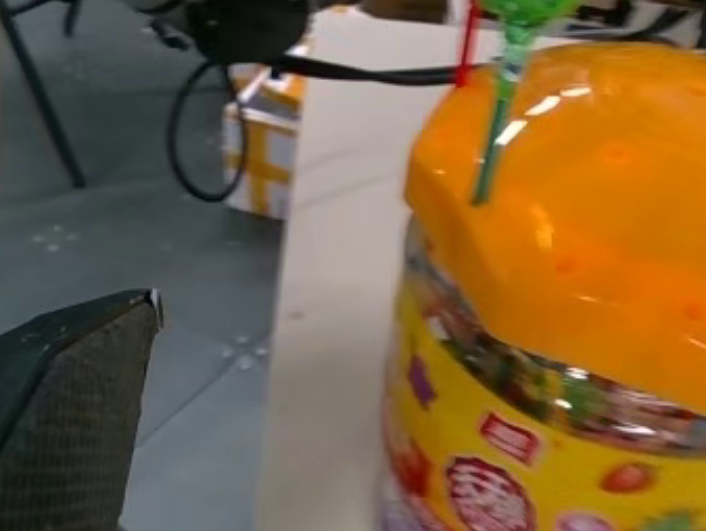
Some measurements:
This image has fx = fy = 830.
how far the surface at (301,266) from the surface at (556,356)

Around 0.299 m.

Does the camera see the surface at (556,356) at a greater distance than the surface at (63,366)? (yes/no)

Yes

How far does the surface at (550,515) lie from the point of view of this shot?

That's 0.230 m.

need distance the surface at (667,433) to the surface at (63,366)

Looks like 0.170 m.

